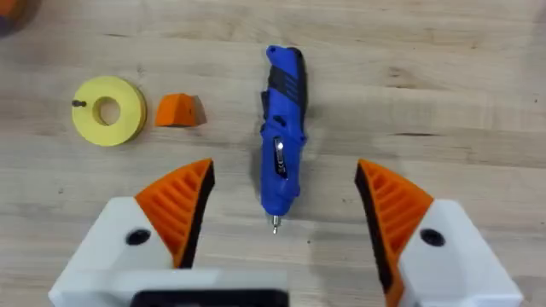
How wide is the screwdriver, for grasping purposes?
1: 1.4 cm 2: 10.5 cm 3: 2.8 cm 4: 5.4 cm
4
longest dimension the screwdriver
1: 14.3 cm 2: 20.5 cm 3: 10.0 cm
2
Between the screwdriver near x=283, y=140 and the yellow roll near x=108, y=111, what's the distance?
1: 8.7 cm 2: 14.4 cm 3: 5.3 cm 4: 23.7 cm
4
